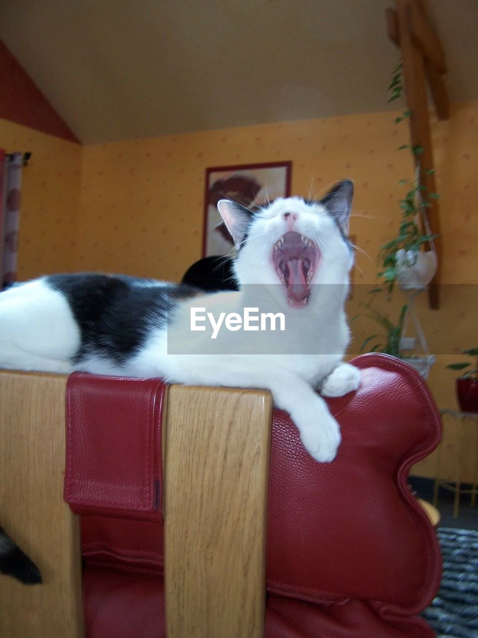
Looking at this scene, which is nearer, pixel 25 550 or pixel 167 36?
pixel 25 550

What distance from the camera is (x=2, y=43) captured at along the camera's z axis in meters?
3.47

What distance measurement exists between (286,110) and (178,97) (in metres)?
0.76

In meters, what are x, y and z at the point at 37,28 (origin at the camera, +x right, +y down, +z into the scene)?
(-1.35, -1.93, 3.28)

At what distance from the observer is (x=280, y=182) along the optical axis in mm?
3377

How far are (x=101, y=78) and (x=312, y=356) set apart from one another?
11.0 feet

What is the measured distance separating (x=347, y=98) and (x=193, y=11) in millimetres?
1036

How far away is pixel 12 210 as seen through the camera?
3.40 meters

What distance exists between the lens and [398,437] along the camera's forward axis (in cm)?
51

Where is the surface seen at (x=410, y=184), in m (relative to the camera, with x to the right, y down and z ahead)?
(1.00, -0.78, 2.87)

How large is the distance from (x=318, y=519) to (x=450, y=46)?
2872 millimetres

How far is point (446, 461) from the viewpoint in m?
2.85

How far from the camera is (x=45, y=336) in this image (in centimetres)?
91

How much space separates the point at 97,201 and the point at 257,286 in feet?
11.5

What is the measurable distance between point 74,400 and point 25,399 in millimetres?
65

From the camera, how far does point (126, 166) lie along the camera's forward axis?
3.94 m

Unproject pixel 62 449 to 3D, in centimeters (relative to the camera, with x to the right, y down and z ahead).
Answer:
(-19, 14, 53)

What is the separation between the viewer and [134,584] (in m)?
0.61

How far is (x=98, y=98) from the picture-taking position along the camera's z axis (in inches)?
143

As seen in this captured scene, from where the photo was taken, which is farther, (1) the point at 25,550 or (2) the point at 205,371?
(2) the point at 205,371

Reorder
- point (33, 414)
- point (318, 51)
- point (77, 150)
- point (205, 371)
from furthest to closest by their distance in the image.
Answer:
point (77, 150) → point (318, 51) → point (205, 371) → point (33, 414)

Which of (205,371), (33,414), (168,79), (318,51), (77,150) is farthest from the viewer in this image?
(77,150)
